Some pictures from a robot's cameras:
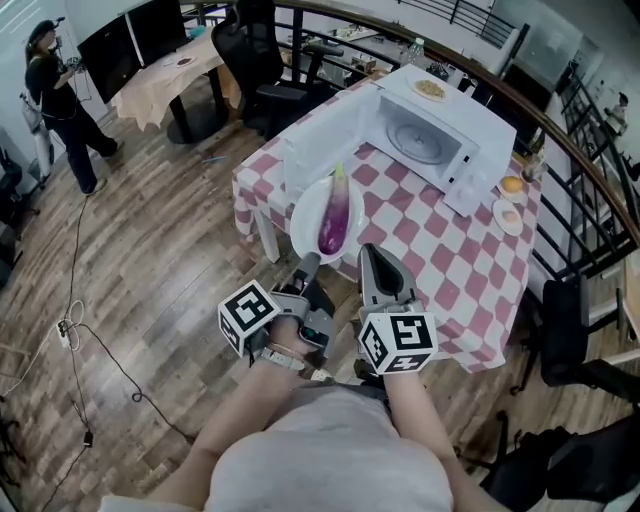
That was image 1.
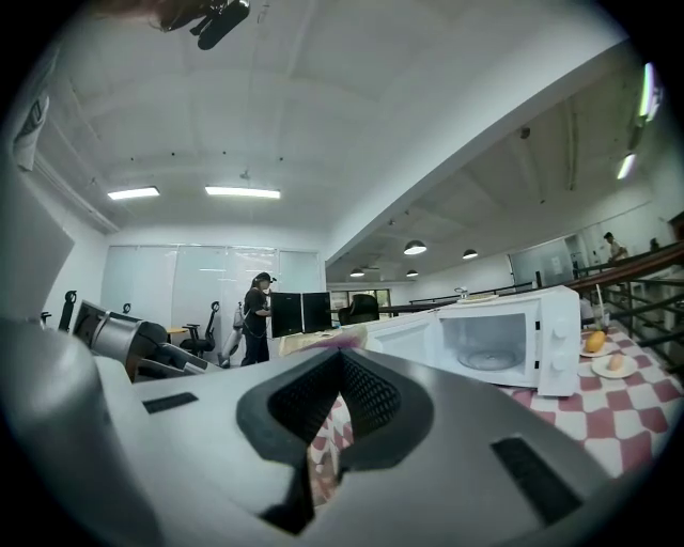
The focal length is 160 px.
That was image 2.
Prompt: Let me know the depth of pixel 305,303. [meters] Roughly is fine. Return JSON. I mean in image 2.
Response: {"answer_m": 1.9}

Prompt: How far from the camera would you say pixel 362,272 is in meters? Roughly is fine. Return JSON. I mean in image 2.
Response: {"answer_m": 5.9}

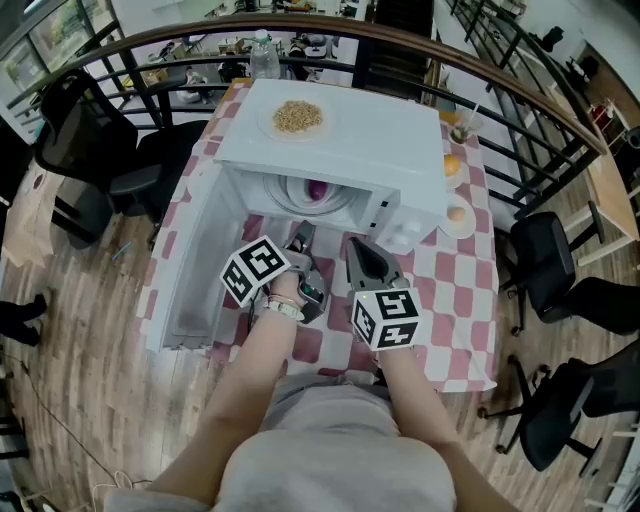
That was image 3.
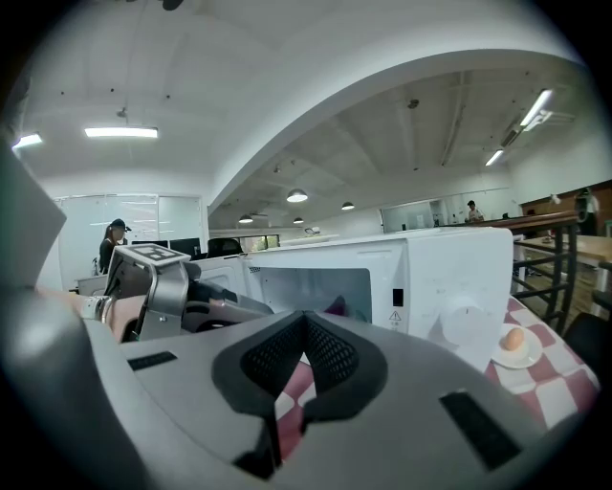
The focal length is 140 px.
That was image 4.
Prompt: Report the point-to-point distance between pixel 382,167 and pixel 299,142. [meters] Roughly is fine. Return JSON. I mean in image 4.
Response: {"answer_m": 2.8}

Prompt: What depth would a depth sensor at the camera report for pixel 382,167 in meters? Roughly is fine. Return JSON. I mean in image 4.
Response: {"answer_m": 4.0}

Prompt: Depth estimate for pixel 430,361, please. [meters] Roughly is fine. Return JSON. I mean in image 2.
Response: {"answer_m": 0.5}

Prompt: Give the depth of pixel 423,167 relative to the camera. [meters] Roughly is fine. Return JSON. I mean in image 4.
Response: {"answer_m": 3.7}

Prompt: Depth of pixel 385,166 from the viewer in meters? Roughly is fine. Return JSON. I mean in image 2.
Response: {"answer_m": 1.9}

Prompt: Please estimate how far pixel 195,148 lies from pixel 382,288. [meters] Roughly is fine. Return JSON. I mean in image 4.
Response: {"answer_m": 4.1}

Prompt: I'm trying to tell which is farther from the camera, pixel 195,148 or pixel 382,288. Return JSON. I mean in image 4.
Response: {"answer": "pixel 195,148"}

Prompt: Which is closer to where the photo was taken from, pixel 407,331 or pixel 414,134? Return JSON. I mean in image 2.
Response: {"answer": "pixel 407,331"}

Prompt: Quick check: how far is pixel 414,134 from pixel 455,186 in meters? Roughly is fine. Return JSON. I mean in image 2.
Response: {"answer_m": 2.2}

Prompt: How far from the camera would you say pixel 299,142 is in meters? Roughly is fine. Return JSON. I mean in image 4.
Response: {"answer_m": 2.8}

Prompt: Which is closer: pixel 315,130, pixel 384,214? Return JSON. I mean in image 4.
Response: {"answer": "pixel 315,130"}

